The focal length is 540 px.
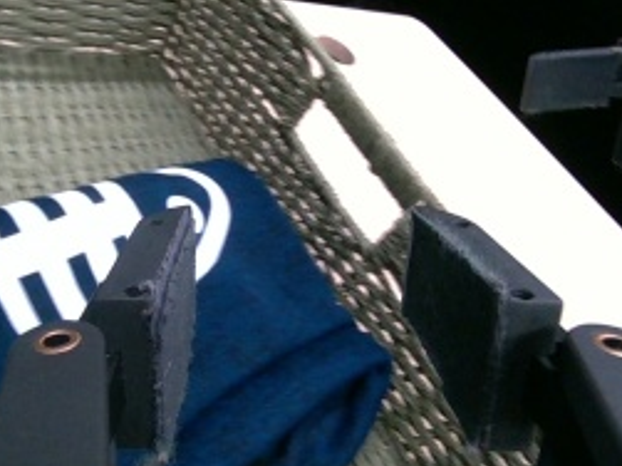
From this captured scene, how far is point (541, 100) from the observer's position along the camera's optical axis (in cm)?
24.8

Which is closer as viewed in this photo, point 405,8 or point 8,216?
point 8,216

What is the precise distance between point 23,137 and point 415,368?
0.25 meters

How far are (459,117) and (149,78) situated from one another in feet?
1.23

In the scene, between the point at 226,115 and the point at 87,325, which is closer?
the point at 87,325

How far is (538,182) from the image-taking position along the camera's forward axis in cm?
62.0

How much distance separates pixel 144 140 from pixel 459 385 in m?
0.30

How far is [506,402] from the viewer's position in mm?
80

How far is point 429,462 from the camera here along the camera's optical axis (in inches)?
10.88

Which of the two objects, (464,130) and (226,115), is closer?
(226,115)

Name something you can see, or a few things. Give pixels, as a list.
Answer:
- folded navy cloth [90,291]

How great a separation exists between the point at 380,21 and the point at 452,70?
0.11 metres

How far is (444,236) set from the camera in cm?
9.3

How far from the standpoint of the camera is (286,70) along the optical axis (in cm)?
29.6

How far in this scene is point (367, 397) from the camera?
25.0 centimetres

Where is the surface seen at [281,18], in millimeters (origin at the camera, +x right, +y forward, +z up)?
(-17, 292, 118)

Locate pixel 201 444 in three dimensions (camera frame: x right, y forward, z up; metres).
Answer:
(-0.040, 0.193, -0.076)

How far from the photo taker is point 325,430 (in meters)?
0.24
